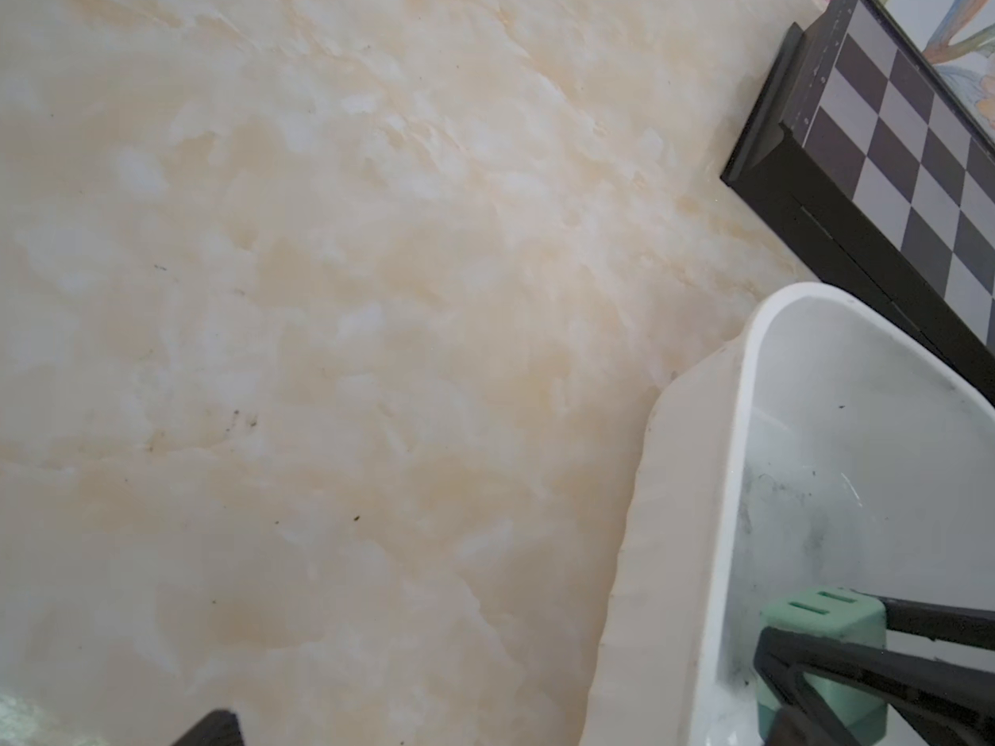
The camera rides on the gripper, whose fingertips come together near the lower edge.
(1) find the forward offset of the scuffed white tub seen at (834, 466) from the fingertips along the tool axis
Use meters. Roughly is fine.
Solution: around 0.15 meters
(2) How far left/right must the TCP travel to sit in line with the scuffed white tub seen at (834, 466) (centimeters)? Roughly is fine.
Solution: 15 centimeters right
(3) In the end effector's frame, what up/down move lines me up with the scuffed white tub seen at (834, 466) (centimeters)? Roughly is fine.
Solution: 3 centimeters down
